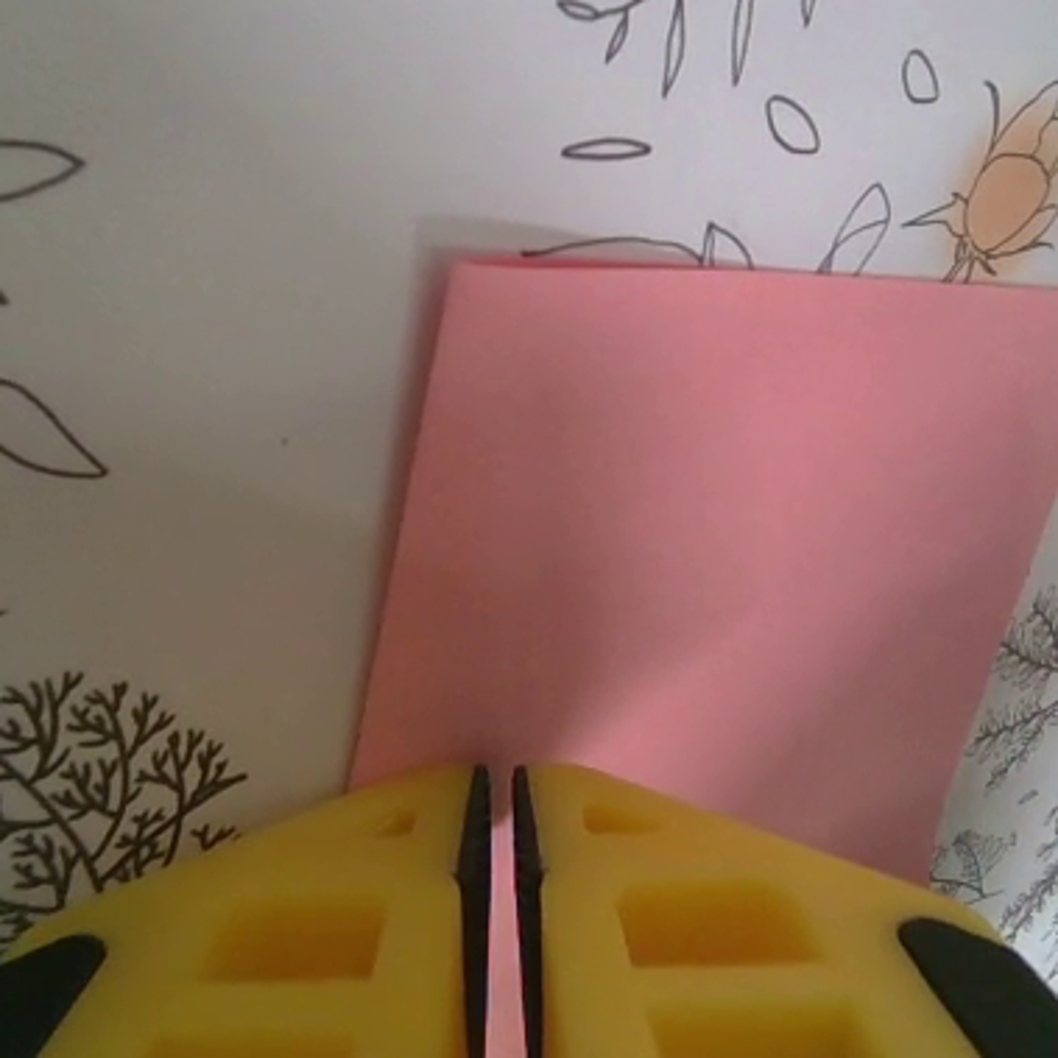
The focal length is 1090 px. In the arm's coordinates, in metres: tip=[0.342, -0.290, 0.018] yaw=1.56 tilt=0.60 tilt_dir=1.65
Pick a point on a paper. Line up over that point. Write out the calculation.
Paper: pixel (729, 509)
Going straight down, the gripper lands at: (489, 796)
Gap right in the picture ≈ 0.025 m
Gap up in the picture ≈ 0.021 m
Picture right, in the arm's axes = (cos(yaw), sin(yaw)) = (cos(1.56), sin(1.56)) = (0.011, 1.000)
Picture up, in the arm's axes = (-sin(yaw), cos(yaw)) = (-1.000, 0.011)
Move = gap right · picture right + gap up · picture up = 0.025 · (0.011, 1.000) + 0.021 · (-1.000, 0.011) = (-0.021, 0.025) m
New position = tip + move = (0.342, -0.290) + (-0.021, 0.025) = (0.321, -0.265) m
Distance to move = √((-0.021)² + 0.025²) = 0.033 m
Lined up before moving (within 0.02 m)? 0.033 ≥ 0.02, so no
